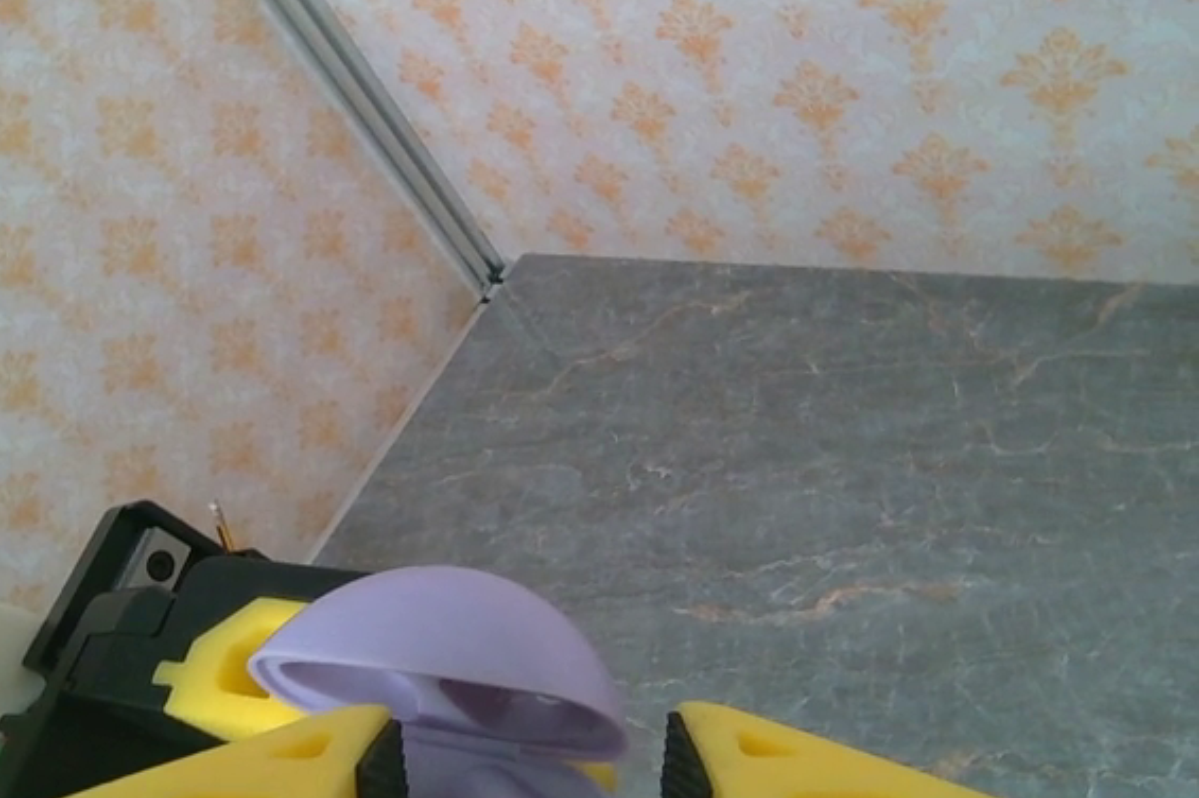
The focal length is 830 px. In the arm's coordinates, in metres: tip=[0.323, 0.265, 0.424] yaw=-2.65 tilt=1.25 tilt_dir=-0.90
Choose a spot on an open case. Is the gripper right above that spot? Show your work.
Open case: at (446, 658)
Going straight down, the gripper lands at: (547, 751)
Gap right in the picture ~ -0.005 m
Gap up in the picture ~ 0.006 m
Picture right, in the arm's axes = (cos(yaw), sin(yaw)) = (cos(-2.65), sin(-2.65)) = (-0.882, -0.472)
Picture up, in the arm's axes = (-sin(yaw), cos(yaw)) = (0.472, -0.882)
Move = gap right * picture right + gap up * picture up = -0.005 * (-0.882, -0.472) + 0.006 * (0.472, -0.882) = (0.007, -0.003) m
Target = tip + move = (0.323, 0.265) + (0.007, -0.003) = (0.330, 0.262) m
Length of the move = sqrt(0.007**2 + (-0.003)**2) = 0.008 m
Lined up (within 0.02 m)? 0.008 < 0.02, so yes
